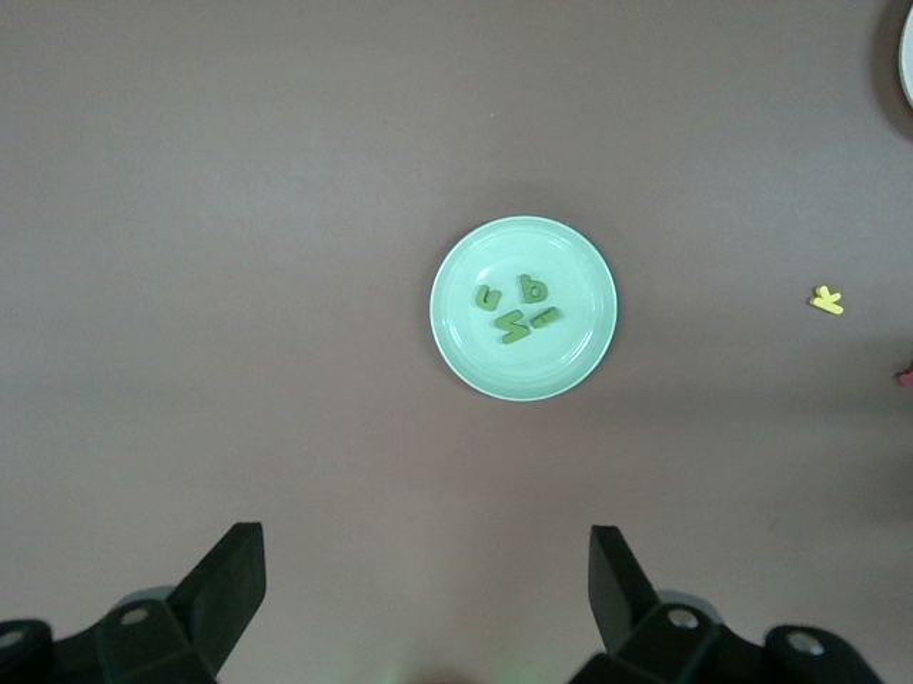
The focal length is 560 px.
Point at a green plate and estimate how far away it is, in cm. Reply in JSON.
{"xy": [557, 364], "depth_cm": 62.0}
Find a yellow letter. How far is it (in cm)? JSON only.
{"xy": [826, 299], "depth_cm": 59.3}
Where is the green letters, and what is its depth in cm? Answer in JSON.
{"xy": [514, 328], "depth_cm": 61.6}
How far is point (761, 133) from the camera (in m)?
0.574
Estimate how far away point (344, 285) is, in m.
0.627
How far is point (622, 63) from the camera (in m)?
0.569
